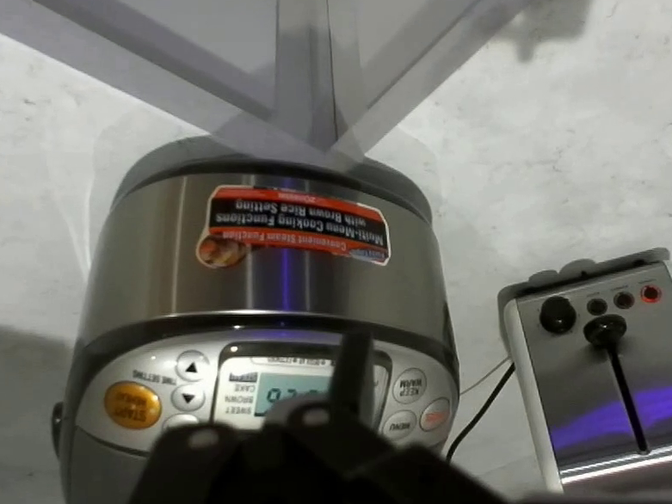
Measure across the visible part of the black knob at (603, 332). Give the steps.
Real span ≈ 3.2 cm
Endpoints: (588, 340), (625, 321)
Span in pixels = √((625 - 588)² + (340 - 321)²) = 42 px
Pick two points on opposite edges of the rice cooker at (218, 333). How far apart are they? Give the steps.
Real span ≈ 21.3 cm
Endpoints: (69, 378), (441, 267)
Span in pixels = √((441 - 69)² + (378 - 267)²) = 388 px
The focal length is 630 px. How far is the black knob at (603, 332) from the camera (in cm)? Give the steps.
Distance from the camera = focal length × real span / span in pixels = 630 × 3.2 / 42 = 48.0 cm
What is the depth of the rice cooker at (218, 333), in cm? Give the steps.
Distance from the camera = focal length × real span / span in pixels = 630 × 21.3 / 388 = 34.6 cm
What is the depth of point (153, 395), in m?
0.301
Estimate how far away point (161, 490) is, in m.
0.094
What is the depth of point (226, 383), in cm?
30.6
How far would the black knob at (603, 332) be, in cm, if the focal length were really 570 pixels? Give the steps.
Distance from the camera = focal length × real span / span in pixels = 570 × 3.2 / 42 = 43.4 cm
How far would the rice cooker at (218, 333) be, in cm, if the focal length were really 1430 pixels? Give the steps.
Distance from the camera = focal length × real span / span in pixels = 1430 × 21.3 / 388 = 78.5 cm
